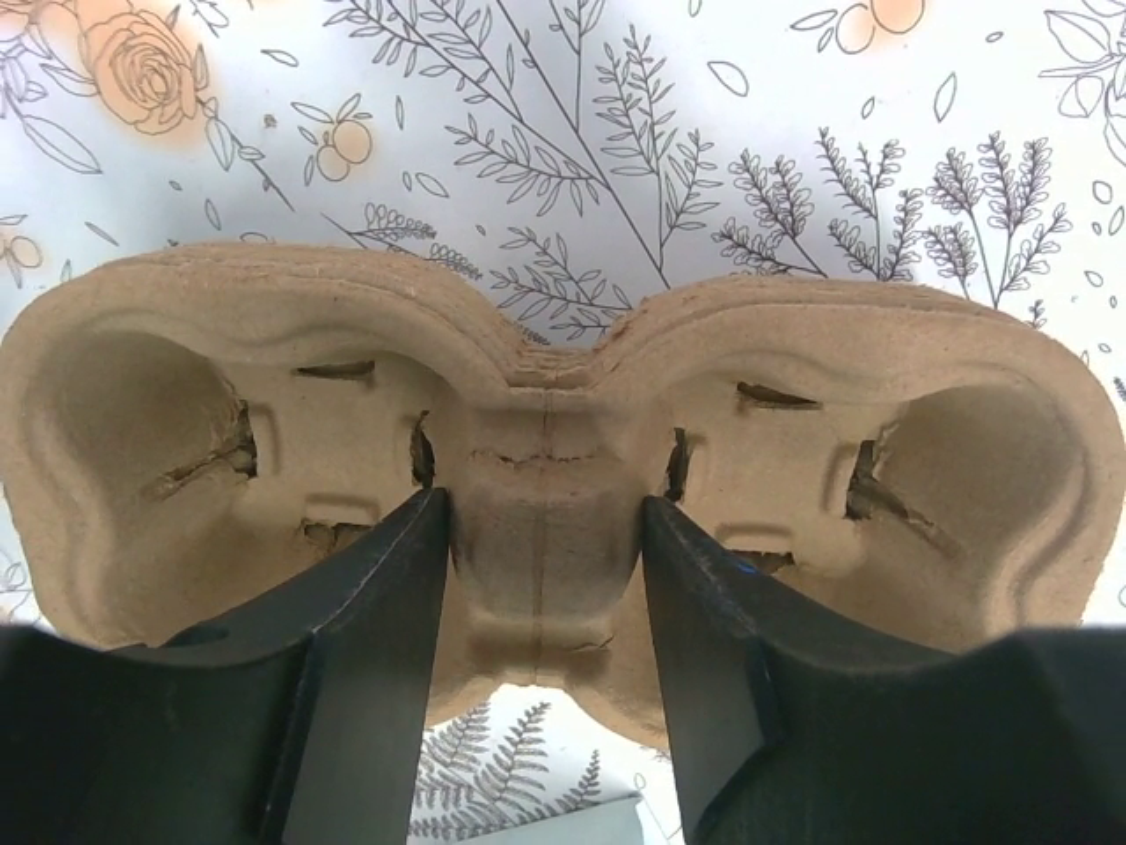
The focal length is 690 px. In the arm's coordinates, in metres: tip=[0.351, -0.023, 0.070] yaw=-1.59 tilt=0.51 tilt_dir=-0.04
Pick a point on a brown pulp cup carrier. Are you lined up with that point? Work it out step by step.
Brown pulp cup carrier: at (220, 409)
Spot straight below the gripper: (542, 512)
Error right in the picture ≈ -0.074 m
Error up in the picture ≈ 0.018 m
Picture right, in the arm's axes = (cos(yaw), sin(yaw)) = (cos(-1.59), sin(-1.59)) = (-0.019, -1.000)
Picture up, in the arm's axes = (-sin(yaw), cos(yaw)) = (1.000, -0.019)
Move = error right * picture right + error up * picture up = -0.074 * (-0.019, -1.000) + 0.018 * (1.000, -0.019) = (0.019, 0.074) m
Target = tip + move = (0.351, -0.023) + (0.019, 0.074) = (0.370, 0.051) m
Length of the move = sqrt(0.019^2 + 0.074^2) = 0.076 m
Lined up (within 0.02 m)? 0.076 >= 0.02, so no
